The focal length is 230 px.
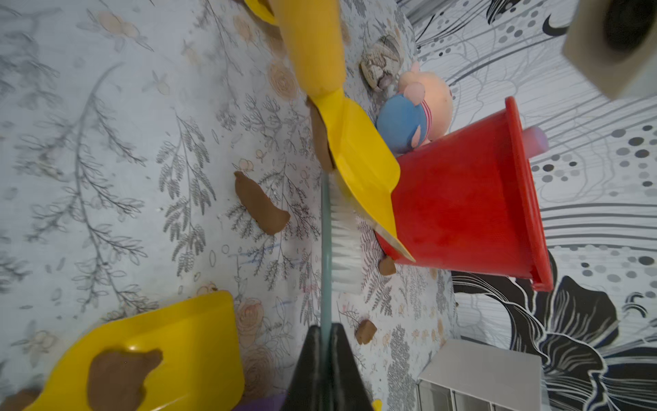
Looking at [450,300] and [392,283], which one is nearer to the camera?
[392,283]

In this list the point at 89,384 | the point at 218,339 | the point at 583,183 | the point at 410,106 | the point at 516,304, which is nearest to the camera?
the point at 89,384

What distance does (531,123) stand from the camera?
0.51 meters

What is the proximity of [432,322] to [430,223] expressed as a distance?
0.26m

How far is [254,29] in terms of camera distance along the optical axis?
235 mm

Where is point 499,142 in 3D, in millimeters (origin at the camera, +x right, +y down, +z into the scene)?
(168, -57, 222)

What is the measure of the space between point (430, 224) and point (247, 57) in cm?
25.8

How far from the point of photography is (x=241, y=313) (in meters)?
0.18

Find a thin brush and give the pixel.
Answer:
[342,231]

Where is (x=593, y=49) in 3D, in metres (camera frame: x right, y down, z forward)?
(0.083, -0.045, 0.071)

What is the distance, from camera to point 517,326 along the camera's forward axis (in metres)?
0.51

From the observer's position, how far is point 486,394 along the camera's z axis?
0.32 m

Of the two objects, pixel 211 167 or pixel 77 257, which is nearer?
pixel 77 257

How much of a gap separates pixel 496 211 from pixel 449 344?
362 mm

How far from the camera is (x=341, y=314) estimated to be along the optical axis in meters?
0.27

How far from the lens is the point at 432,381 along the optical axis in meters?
0.36

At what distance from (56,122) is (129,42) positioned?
6.9 cm

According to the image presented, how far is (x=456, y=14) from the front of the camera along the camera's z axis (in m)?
0.61
